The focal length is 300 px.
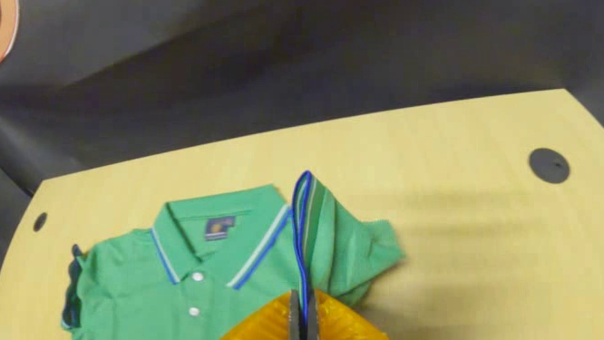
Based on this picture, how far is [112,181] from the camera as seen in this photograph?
0.414 m

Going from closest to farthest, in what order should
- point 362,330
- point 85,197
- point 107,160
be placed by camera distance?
point 362,330 → point 85,197 → point 107,160

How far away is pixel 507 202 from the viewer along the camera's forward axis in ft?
0.758

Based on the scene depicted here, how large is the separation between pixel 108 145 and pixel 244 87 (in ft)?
1.110

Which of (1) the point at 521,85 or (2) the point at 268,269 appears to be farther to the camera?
(1) the point at 521,85

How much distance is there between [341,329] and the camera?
3.97 inches

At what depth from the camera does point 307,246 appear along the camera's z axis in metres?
0.160

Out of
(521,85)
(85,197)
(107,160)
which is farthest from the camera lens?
(107,160)

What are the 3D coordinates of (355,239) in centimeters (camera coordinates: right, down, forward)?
(3.6, 5.5, 19.3)

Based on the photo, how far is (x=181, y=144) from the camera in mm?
473

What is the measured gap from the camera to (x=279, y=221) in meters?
0.287

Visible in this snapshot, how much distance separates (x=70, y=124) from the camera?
1.451 feet

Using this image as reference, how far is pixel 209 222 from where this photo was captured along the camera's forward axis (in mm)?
311

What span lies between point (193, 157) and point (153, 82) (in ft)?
0.461

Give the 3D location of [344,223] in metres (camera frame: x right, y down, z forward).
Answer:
(0.028, 0.040, 0.189)

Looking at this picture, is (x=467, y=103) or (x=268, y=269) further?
(x=467, y=103)

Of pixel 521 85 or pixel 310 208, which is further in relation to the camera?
pixel 521 85

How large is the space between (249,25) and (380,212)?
274 millimetres

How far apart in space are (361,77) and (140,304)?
1.303 ft

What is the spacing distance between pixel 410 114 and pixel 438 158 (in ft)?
0.298

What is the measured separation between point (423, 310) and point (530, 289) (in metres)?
0.099

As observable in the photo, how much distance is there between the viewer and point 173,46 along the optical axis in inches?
12.54

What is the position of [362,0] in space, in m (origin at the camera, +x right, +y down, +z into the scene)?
(0.065, -0.208, 0.261)
